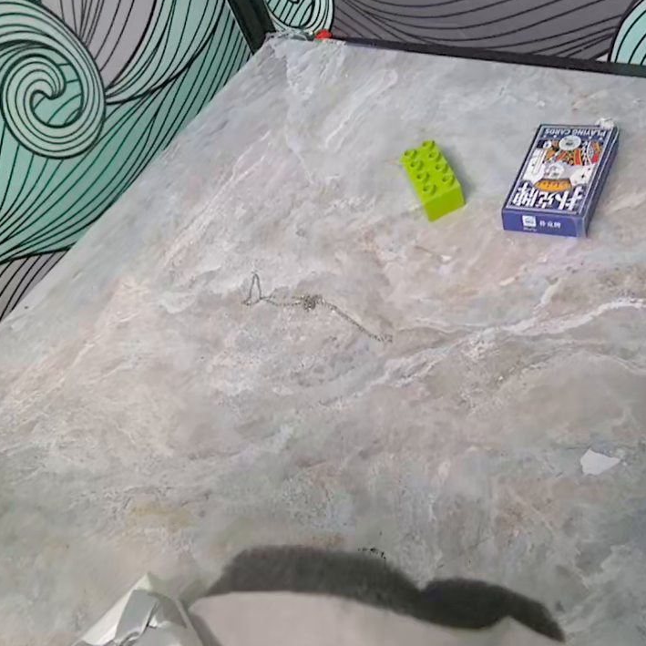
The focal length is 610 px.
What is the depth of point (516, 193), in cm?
45.0
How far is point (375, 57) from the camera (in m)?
0.637
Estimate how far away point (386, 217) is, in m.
0.503
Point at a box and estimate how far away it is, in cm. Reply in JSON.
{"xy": [565, 168], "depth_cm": 44.8}
